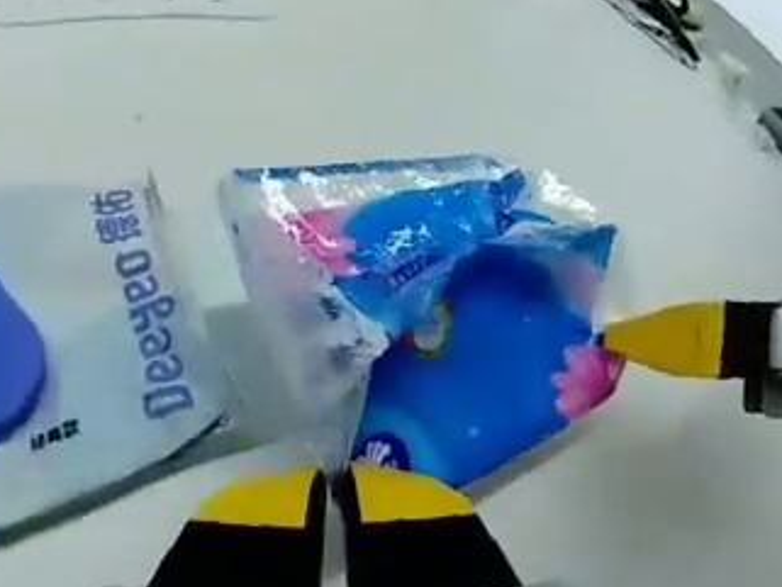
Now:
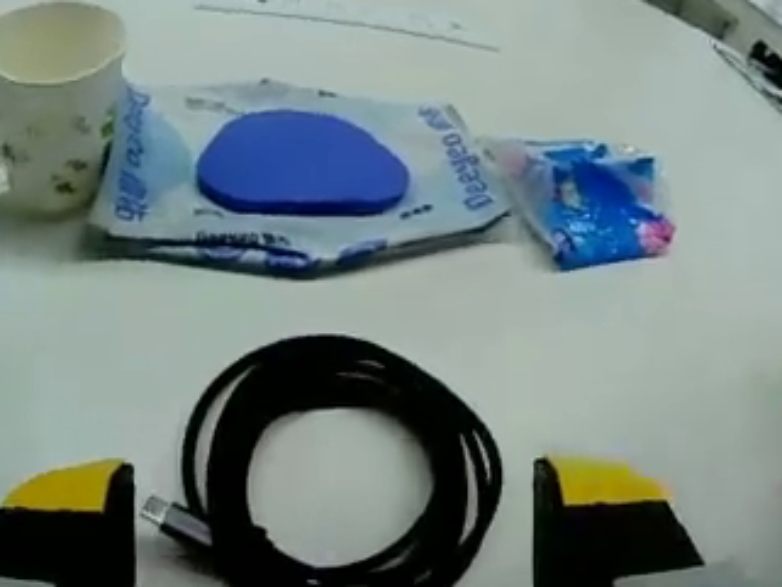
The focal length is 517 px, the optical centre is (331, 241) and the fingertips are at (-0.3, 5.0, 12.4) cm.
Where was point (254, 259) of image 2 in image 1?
out of view
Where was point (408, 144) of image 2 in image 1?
[57, 286]
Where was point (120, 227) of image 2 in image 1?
out of view
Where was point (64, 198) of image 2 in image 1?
out of view
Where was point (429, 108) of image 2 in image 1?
[114, 190]
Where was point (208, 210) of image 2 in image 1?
out of view
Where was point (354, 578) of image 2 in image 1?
out of view
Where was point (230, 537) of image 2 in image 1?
out of view
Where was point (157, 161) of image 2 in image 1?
out of view
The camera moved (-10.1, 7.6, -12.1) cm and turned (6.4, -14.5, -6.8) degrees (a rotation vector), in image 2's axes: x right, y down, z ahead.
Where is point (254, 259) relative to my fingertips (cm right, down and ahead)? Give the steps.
In image 1: out of view, so can't triangulate
Estimated depth ≈ 22.4 cm
Right of the camera = (x - centre x) · depth / focal length = (254 - 331) · 22.4 / 517 = -3.3 cm
Down from the camera = (y - centre y) · depth / focal length = (259 - 241) · 22.4 / 517 = 0.8 cm
Offset = (right, down, depth) - fingertips = (-3.3, 0.8, 22.4) - (-0.3, 5.0, 12.4) = (-3.0, -4.2, 10.0) cm
Is that point where the fingertips would close? no
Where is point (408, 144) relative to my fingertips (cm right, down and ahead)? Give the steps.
In image 1: (57, 286)
Lens distortion: too large to triangulate
Estimated depth ≈ 30.0 cm
Right of the camera = (x - centre x) · depth / focal length = (408 - 331) · 30.0 / 517 = 4.5 cm
Down from the camera = (y - centre y) · depth / focal length = (144 - 241) · 30.0 / 517 = -5.6 cm
Offset = (right, down, depth) - fingertips = (4.5, -5.6, 30.0) - (-0.3, 5.0, 12.4) = (4.8, -10.6, 17.6) cm
Is that point where the fingertips would close? no
